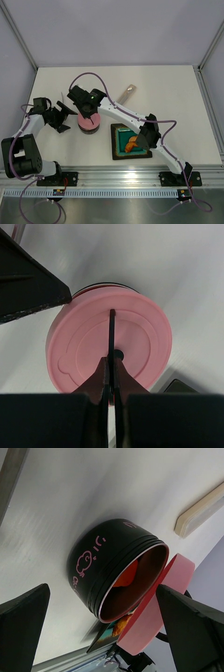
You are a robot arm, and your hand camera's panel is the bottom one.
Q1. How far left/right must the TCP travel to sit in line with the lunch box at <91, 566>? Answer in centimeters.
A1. 1.3 centimetres to the left

